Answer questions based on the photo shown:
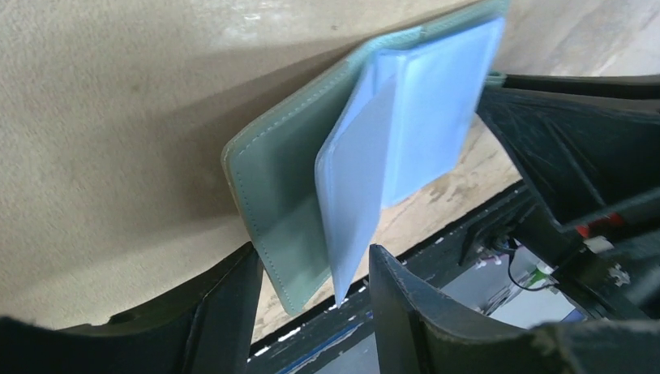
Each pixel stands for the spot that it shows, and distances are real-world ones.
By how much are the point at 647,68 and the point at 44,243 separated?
0.523 meters

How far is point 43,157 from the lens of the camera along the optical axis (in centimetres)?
9.8

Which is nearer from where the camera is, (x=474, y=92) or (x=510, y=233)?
(x=474, y=92)

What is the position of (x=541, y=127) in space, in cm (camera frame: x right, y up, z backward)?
(10.3, 2.9, -16.7)

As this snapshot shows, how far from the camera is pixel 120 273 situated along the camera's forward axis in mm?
139

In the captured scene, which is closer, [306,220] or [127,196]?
[127,196]

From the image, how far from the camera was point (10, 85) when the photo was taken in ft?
0.276

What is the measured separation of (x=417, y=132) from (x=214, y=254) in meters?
0.116

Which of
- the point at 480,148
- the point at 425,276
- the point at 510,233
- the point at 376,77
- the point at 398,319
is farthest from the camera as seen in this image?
the point at 510,233

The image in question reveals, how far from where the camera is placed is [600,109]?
14.7 centimetres

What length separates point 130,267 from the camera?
14.0 cm

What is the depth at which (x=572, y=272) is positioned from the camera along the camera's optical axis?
333 mm

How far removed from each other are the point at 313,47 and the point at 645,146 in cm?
14.1

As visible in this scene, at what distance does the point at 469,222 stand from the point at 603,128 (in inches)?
8.20

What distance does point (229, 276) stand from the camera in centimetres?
10.0

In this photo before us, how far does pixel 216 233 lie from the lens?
0.156 metres

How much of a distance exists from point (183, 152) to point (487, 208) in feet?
1.033

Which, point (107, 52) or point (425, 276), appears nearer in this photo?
point (107, 52)

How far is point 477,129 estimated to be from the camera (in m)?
0.236

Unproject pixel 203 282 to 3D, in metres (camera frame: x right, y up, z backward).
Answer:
(-0.035, -0.026, -0.095)

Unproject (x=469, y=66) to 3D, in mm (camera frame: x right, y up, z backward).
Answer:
(66, 58, -166)

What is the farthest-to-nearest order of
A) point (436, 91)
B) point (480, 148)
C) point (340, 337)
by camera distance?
point (340, 337) → point (480, 148) → point (436, 91)

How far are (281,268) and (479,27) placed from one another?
13.9 centimetres
